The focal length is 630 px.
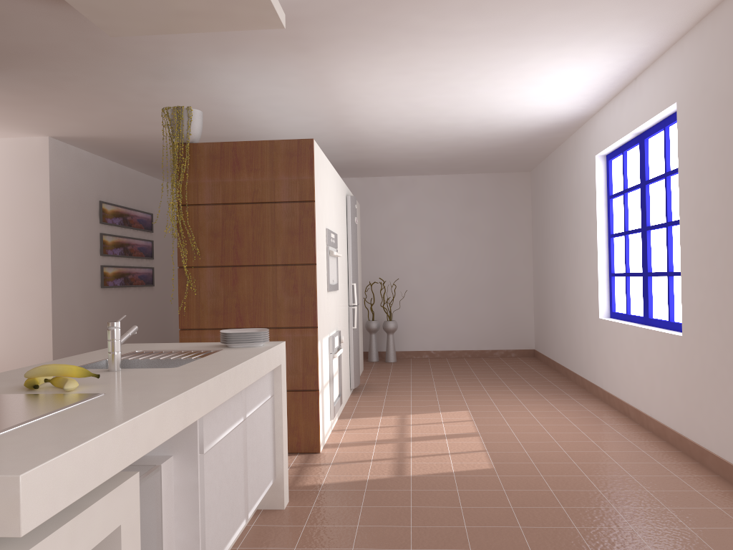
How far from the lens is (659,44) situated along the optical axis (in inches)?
153

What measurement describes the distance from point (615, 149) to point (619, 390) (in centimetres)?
199

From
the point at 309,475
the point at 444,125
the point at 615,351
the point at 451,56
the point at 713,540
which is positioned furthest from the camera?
the point at 444,125

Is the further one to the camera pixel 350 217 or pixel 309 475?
pixel 350 217

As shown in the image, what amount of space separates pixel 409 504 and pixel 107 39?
3027mm

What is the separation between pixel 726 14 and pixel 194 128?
3.09m

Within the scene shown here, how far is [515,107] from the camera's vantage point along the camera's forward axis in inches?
208

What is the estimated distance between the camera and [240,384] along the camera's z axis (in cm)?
232

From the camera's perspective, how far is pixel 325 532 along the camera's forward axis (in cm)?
277

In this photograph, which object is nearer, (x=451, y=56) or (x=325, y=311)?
(x=451, y=56)

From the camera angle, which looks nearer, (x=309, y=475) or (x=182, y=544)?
(x=182, y=544)

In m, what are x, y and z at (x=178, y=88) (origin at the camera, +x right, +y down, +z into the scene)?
(-1.35, -1.34, 4.56)

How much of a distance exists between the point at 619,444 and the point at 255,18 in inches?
131

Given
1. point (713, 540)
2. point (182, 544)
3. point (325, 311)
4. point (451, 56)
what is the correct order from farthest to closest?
point (325, 311), point (451, 56), point (713, 540), point (182, 544)

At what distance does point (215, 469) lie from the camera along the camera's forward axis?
2.13 m

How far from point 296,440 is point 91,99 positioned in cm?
299

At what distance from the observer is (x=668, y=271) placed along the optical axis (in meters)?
4.31

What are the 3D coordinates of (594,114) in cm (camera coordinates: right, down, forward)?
(200, -141, 556)

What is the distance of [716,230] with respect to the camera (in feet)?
11.2

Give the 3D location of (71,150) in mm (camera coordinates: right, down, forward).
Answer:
(-2949, -1247, 6339)

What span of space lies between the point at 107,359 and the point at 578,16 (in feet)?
9.66

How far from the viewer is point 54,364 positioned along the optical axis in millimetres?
1863

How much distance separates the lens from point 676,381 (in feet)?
13.1
